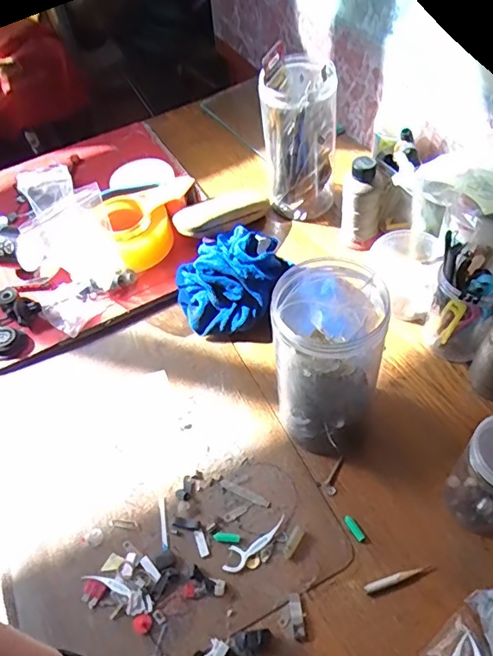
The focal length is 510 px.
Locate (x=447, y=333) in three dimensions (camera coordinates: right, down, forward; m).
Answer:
(0.226, 0.006, 0.569)

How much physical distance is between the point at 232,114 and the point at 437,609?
1005 millimetres

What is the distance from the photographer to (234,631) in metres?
0.448

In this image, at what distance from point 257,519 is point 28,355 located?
36.1cm

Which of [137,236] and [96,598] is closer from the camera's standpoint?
[96,598]

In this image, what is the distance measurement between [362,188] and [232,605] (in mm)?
490

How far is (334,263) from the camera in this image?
44.9 centimetres

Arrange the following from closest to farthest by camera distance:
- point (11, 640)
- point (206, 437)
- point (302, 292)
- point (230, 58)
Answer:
1. point (11, 640)
2. point (302, 292)
3. point (206, 437)
4. point (230, 58)

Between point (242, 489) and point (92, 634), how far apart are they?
7.27 inches

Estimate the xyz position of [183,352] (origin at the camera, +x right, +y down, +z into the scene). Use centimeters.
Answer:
(-7.9, 3.1, 63.5)

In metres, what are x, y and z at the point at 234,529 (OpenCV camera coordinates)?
(-0.012, 0.198, 0.497)

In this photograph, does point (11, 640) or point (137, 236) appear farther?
point (137, 236)

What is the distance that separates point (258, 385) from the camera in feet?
1.966

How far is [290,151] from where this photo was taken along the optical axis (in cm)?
69.4

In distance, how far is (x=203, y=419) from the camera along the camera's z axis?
580 mm

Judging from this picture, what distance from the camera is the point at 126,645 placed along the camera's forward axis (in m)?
0.447

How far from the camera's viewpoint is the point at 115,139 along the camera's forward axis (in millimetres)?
942

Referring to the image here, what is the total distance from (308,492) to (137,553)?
0.581 ft

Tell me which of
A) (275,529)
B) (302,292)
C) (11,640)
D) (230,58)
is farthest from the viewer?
(230,58)

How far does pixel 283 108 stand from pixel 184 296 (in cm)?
27.8

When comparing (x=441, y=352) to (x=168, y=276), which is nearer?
(x=441, y=352)

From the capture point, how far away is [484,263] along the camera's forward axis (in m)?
0.537

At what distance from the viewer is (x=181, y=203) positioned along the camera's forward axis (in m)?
0.736
